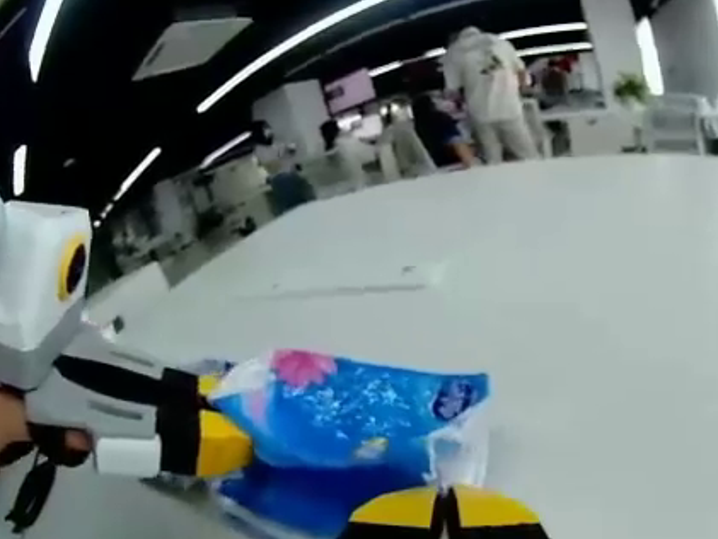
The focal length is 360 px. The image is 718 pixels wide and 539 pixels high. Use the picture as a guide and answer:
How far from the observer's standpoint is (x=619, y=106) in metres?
2.371

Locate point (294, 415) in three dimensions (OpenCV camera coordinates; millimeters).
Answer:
(-34, 70, 167)

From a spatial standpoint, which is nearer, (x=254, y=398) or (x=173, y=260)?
(x=254, y=398)

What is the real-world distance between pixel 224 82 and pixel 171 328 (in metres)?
5.304

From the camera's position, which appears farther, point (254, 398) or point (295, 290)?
point (295, 290)

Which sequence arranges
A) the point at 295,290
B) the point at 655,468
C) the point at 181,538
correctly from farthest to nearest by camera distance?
the point at 295,290, the point at 181,538, the point at 655,468

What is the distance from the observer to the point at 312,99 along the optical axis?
222.88 inches

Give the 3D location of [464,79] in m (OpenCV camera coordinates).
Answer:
(0.643, -1.345, 2.186)

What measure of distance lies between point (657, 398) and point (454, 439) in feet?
0.358

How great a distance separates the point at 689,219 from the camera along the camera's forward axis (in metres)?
0.270

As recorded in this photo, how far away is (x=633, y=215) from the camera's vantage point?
1.046 ft

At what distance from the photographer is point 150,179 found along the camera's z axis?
5251 mm

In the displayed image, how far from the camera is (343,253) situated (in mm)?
512

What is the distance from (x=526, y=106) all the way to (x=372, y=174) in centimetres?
144.2

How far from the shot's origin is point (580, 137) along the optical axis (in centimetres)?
232.3

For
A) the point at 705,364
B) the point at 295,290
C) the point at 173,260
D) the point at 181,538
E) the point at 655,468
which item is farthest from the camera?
the point at 173,260

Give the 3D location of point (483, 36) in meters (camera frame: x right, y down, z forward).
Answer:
(0.722, -1.634, 1.999)

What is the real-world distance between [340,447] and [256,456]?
4.6 centimetres

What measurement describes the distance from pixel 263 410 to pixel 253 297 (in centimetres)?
33.3

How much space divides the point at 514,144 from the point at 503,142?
0.238 ft

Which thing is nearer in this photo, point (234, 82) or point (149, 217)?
point (234, 82)

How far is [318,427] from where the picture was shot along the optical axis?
158mm

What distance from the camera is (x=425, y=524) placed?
7.5 centimetres
